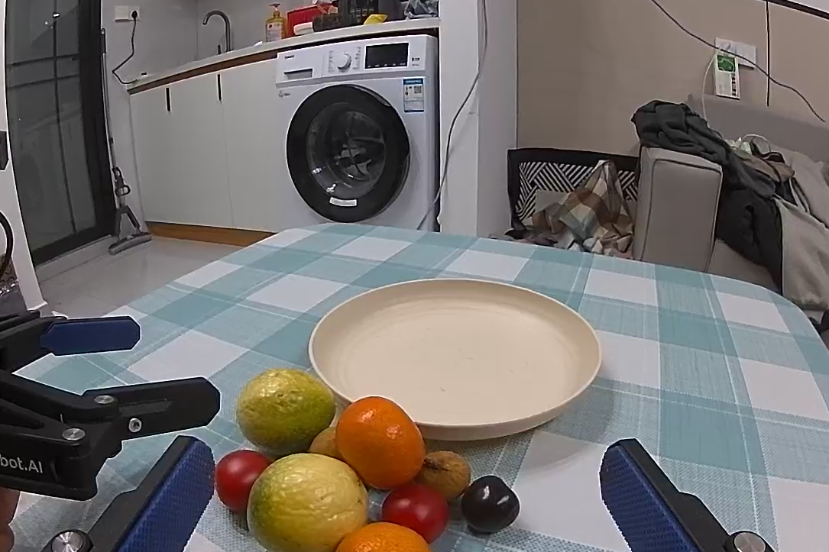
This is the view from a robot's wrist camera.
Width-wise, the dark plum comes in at 25 millimetres.
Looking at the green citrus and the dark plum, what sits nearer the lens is the dark plum.
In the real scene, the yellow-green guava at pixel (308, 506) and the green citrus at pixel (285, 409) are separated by 70 millimetres, point to point.
